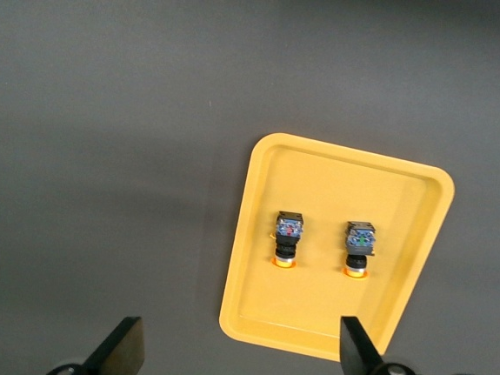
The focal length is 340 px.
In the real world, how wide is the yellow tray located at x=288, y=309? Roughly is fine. I'd estimate 10 inches.
